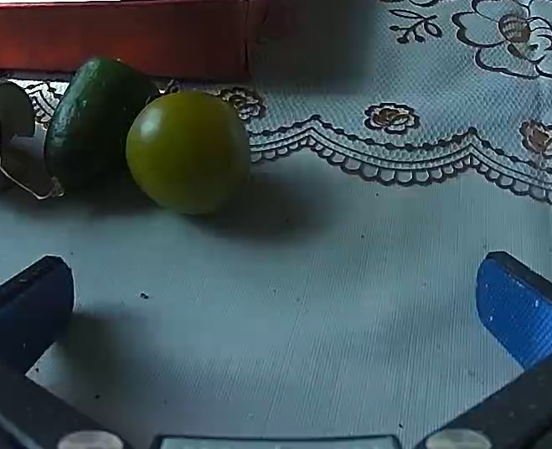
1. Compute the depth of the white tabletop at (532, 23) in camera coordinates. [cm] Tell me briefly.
Approximately 24.7 centimeters.
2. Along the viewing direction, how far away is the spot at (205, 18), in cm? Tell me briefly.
Its depth is about 20.6 centimeters.
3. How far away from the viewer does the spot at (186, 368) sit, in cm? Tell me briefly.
Maybe 15.1 centimeters.
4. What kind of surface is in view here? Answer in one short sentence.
It is a surface covered with a pale cloth that has a decorative floral and scalloped pattern.
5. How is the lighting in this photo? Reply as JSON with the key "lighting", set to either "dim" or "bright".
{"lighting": "dim"}
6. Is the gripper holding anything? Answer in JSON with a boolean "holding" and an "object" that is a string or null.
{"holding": false, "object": null}
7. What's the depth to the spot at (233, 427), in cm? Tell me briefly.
About 14.0 centimeters from the camera.
